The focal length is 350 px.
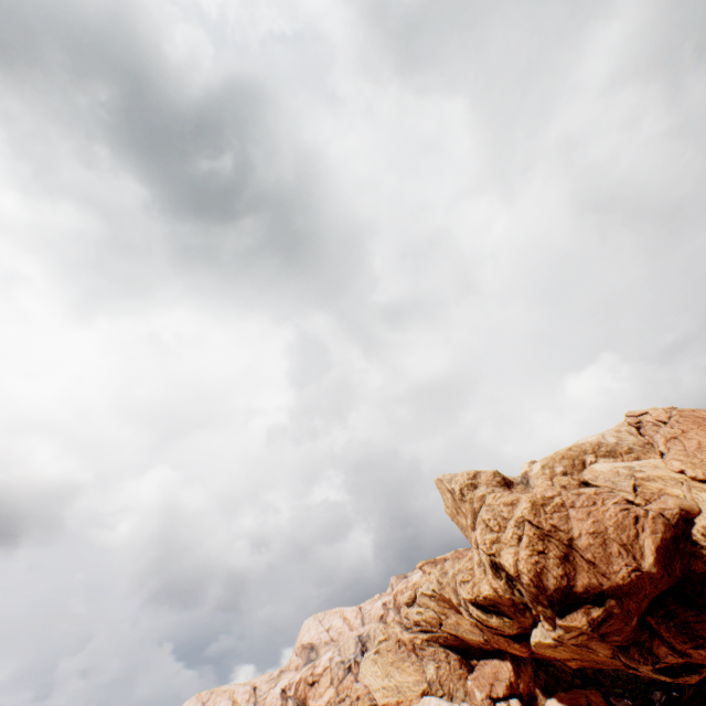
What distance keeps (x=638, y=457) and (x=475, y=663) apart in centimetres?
5473

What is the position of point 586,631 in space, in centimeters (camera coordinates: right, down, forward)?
(2759, 3294, 4175)

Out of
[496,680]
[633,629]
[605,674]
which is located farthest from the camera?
[605,674]

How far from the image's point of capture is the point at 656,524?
41.9 m

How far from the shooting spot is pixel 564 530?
44.8m

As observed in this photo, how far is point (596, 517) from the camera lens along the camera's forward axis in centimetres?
4419

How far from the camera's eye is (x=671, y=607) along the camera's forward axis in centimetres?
4369

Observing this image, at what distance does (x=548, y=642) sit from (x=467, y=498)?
2583cm

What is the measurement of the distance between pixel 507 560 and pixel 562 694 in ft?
137

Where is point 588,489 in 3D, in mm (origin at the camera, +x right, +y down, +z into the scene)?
(32067, 18549, 48062)

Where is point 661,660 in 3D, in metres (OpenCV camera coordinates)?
(37.91, 37.78, 43.41)

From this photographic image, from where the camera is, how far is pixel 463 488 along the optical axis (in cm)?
6041

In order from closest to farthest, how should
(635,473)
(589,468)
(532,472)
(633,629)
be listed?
(633,629)
(635,473)
(589,468)
(532,472)

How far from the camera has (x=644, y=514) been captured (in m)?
43.0

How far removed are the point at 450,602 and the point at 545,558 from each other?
38.9m

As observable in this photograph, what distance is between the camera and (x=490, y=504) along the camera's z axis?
53.9 meters

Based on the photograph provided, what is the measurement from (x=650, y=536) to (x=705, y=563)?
8.75m

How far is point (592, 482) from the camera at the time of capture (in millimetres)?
51125

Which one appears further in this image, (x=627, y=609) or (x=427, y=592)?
(x=427, y=592)

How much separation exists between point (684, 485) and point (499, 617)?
37.2m

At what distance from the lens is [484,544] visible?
49.9m

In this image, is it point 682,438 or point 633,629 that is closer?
point 633,629
